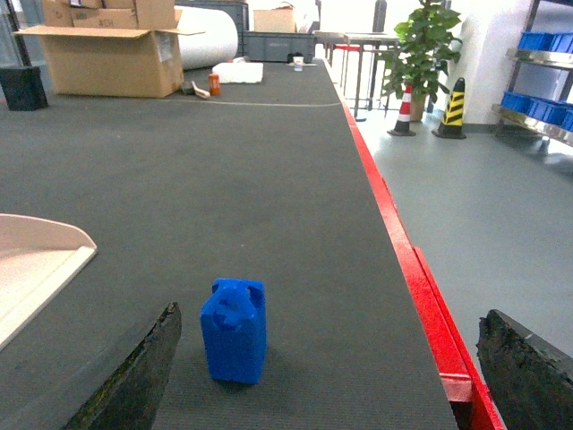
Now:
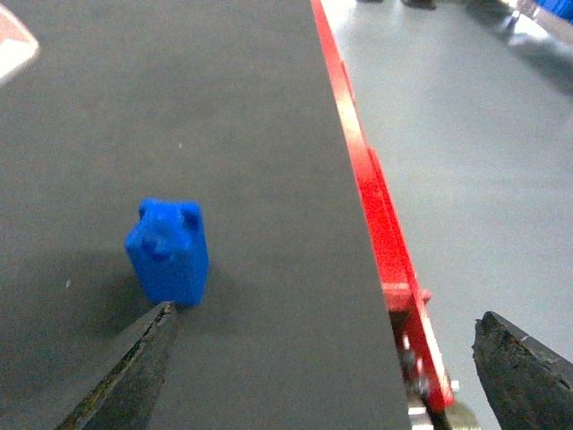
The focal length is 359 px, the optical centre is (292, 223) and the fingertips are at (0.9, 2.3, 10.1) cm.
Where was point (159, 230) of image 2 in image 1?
[230, 301]
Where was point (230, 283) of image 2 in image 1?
[286, 364]
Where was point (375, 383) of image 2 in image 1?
out of view
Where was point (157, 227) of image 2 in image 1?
[228, 297]
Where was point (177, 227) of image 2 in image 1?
[245, 299]
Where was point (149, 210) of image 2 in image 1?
[222, 284]
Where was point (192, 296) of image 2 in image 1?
[251, 370]
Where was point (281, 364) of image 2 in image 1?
out of view
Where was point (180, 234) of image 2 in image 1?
[247, 305]
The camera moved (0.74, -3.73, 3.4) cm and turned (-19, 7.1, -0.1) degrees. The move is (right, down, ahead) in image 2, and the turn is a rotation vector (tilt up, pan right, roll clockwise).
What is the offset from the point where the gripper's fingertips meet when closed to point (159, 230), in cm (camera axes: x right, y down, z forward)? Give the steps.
Match in image 1: (230, 301)
Lens distortion: small
Without the rotation = (230, 301) rotated by (19, -7.1, 0.1) degrees = (184, 181)
Parallax in y = 181 - 230 = -49 px
Pixels from centre = 181 - 223 = -42 px
Depth = (focal length * move down - pixels from centre * move ahead) / parallax = (359 * (-3.73) - (-42) * 3.4) / (-49) = (-1339.07 - (-142.8)) / (-49) = -1196.27 / (-49) = 24.4 cm
Right of the camera = (x - centre x) * depth / focal length = (159 - 292) * 24.4 / 359 = -9.0 cm
Down from the camera = (y - centre y) * depth / focal length = (230 - 223) * 24.4 / 359 = 0.5 cm
Offset = (right, down, depth) - fingertips = (-9.0, 0.5, 24.4) - (0.9, 2.3, 10.1) = (-9.9, -1.8, 14.3) cm
Between the fingers? no
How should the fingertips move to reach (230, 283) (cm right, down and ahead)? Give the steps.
Match in image 1: (286, 364)
Lens distortion: small
Without the rotation = (286, 364) rotated by (19, -7.1, 0.1) degrees = (243, 239)
Parallax in y = 239 - 283 = -44 px
Pixels from centre = 239 - 223 = 16 px
Depth = (focal length * move down - pixels from centre * move ahead) / parallax = (359 * (-3.73) - 16 * 3.4) / (-44) = (-1339.07 - 54.4) / (-44) = -1393.47 / (-44) = 31.7 cm
Right of the camera = (x - centre x) * depth / focal length = (230 - 292) * 31.7 / 359 = -5.5 cm
Down from the camera = (y - centre y) * depth / focal length = (283 - 223) * 31.7 / 359 = 5.3 cm
Offset = (right, down, depth) - fingertips = (-5.5, 5.3, 31.7) - (0.9, 2.3, 10.1) = (-6.4, 3.0, 21.6) cm
Between the fingers? no
